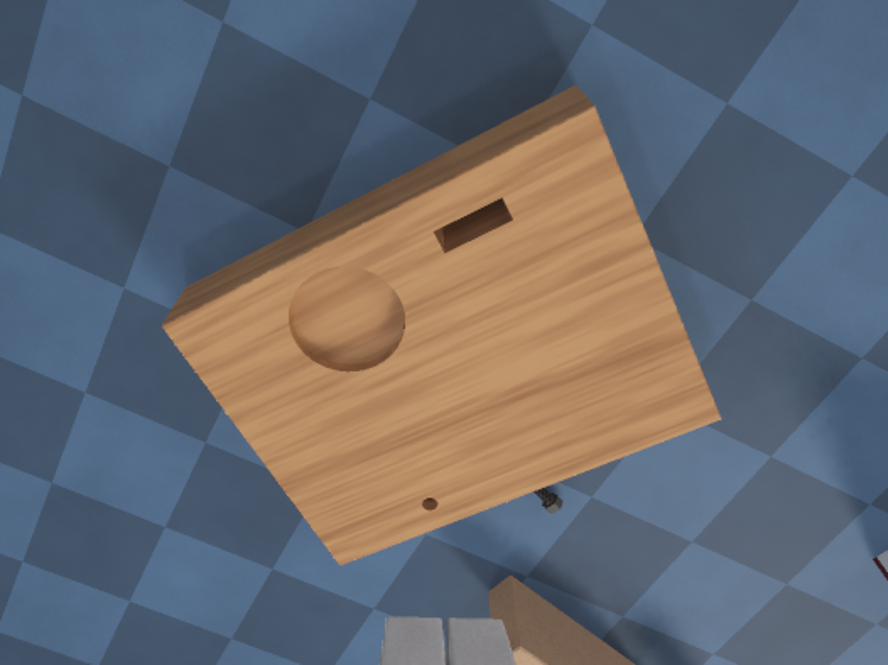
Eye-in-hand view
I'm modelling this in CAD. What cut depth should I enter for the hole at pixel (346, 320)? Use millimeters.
approximately 6 mm
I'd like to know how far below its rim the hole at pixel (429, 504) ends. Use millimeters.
approximately 6 mm
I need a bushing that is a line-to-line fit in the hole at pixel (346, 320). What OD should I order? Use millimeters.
approximately 42 mm
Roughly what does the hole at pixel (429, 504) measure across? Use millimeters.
approximately 7 mm
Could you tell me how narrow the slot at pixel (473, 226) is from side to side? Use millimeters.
approximately 9 mm
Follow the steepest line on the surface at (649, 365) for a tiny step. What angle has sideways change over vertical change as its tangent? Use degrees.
approximately 90°
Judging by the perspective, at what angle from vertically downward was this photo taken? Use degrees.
approximately 27°
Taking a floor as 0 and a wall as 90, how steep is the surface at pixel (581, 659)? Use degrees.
approximately 90°
